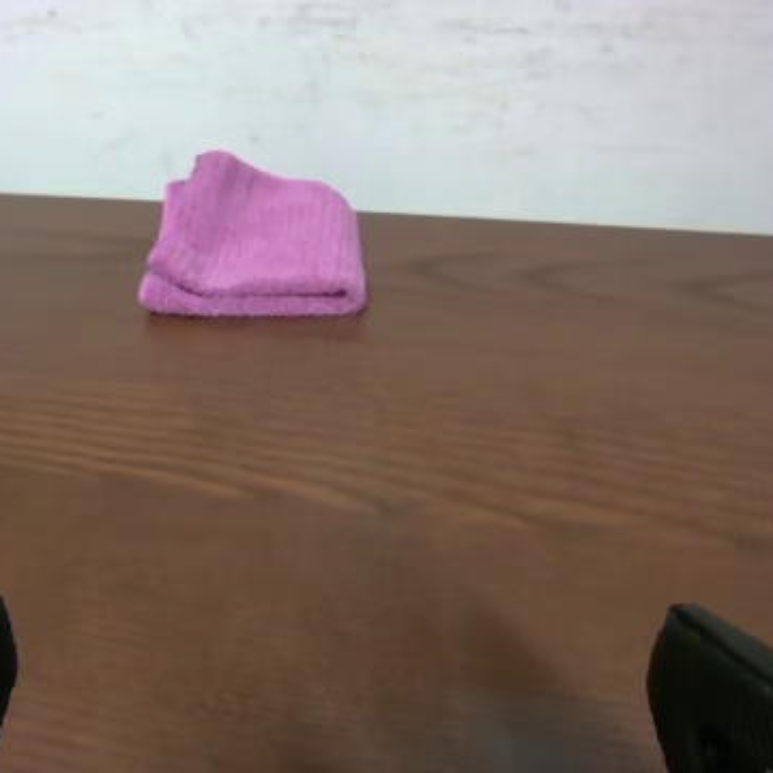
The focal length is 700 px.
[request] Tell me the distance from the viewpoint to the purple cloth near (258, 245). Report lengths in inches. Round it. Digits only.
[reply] 19
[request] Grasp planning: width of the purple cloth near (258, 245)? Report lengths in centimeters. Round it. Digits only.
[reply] 14
